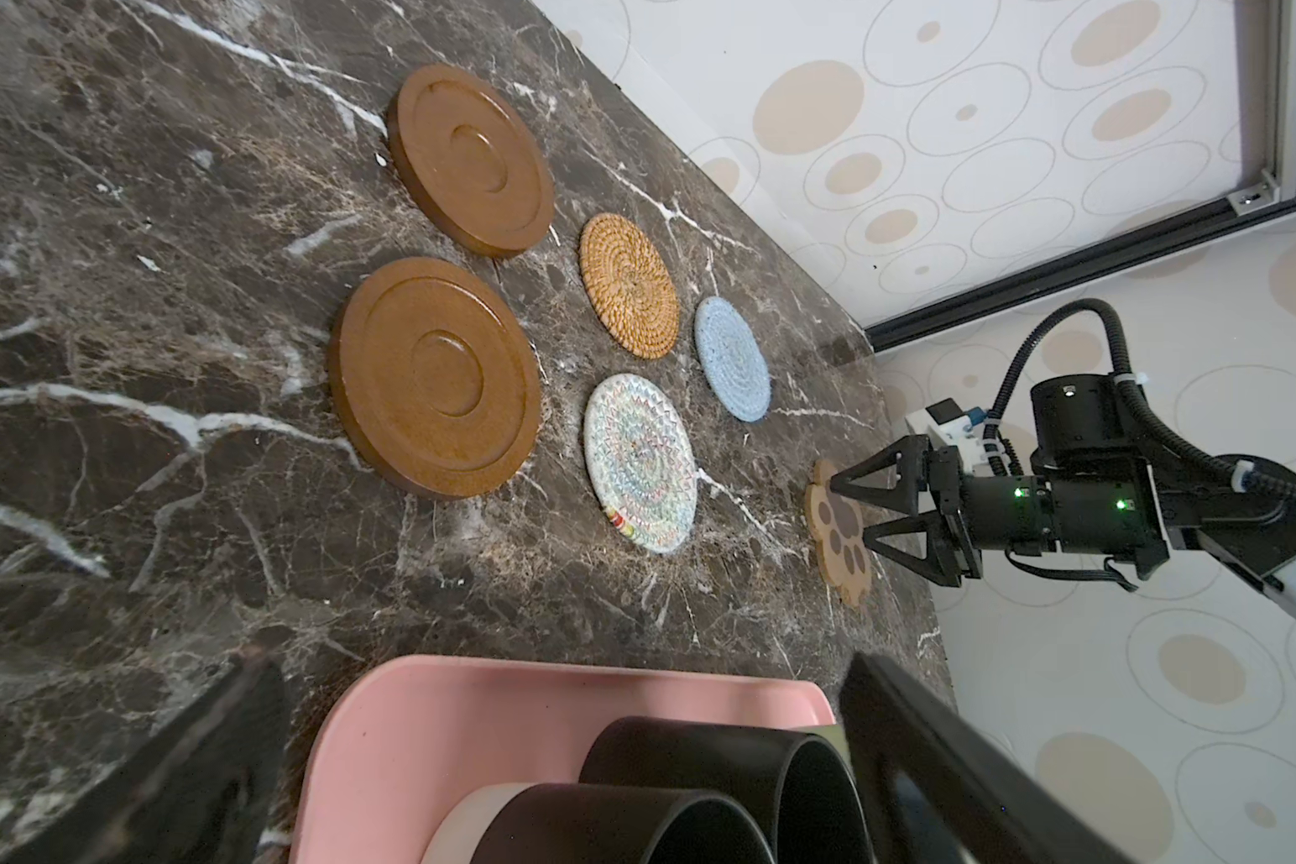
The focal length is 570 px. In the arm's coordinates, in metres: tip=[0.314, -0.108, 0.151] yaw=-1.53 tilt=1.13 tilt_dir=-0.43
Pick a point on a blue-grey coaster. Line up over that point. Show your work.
Blue-grey coaster: at (727, 345)
Where the gripper would land: (257, 689)
Error right in the image ≈ 0.322 m
Error up in the image ≈ 0.237 m
Image right, in the arm's axes = (cos(yaw), sin(yaw)) = (cos(-1.53), sin(-1.53)) = (0.041, -0.999)
Image up, in the arm's axes = (-sin(yaw), cos(yaw)) = (0.999, 0.041)
Move = error right × image right + error up × image up = 0.322 × (0.041, -0.999) + 0.237 × (0.999, 0.041) = (0.250, -0.312) m
New position = tip + move = (0.314, -0.108) + (0.250, -0.312) = (0.564, -0.420) m
Length of the move = √(0.250² + (-0.312)²) = 0.400 m
Lined up before moving (within 0.02 m)? 0.400 ≥ 0.02, so no
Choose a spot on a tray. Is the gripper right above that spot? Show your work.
Tray: at (441, 727)
Where the gripper would land: (257, 689)
Error right in the image ≈ 0.069 m
Error up in the image ≈ -0.014 m
Image right, in the arm's axes = (cos(yaw), sin(yaw)) = (cos(-1.53), sin(-1.53)) = (0.041, -0.999)
Image up, in the arm's axes = (-sin(yaw), cos(yaw)) = (0.999, 0.041)
Move = error right × image right + error up × image up = 0.069 × (0.041, -0.999) + (-0.014) × (0.999, 0.041) = (-0.011, -0.070) m
New position = tip + move = (0.314, -0.108) + (-0.011, -0.070) = (0.303, -0.178) m
Length of the move = √((-0.011)² + (-0.070)²) = 0.071 m
Lined up (within 0.02 m)? 0.071 ≥ 0.02, so no
